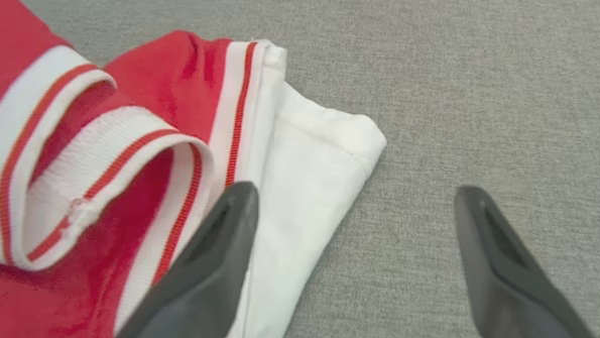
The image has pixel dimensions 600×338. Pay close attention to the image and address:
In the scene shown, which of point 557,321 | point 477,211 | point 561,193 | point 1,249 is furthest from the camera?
point 561,193

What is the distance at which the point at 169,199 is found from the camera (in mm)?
165

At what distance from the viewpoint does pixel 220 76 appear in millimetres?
204

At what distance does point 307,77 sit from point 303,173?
69 millimetres

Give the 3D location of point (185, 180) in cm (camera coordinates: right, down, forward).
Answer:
(-3.7, 0.4, 16.6)

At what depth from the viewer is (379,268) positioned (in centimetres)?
17.4

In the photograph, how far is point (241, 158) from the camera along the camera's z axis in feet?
0.610

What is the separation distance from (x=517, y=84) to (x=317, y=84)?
9.8cm

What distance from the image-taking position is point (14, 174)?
140 mm

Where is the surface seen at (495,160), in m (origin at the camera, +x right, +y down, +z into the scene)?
(0.082, -0.003, 0.201)

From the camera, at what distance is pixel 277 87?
0.207 meters

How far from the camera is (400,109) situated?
0.223m

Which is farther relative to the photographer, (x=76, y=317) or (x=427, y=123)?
(x=427, y=123)

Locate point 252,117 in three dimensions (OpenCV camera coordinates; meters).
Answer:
(-0.018, -0.020, 0.195)

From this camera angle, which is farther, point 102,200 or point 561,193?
point 561,193

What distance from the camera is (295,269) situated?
163 millimetres

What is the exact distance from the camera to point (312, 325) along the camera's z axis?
0.538ft

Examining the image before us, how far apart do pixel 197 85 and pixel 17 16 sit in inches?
2.58

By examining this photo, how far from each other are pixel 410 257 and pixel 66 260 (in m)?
0.111

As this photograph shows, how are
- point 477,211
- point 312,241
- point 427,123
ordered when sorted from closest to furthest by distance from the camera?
point 477,211
point 312,241
point 427,123

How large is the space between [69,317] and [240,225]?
83 mm

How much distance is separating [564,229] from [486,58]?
0.337 ft

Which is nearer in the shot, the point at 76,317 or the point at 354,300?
the point at 76,317
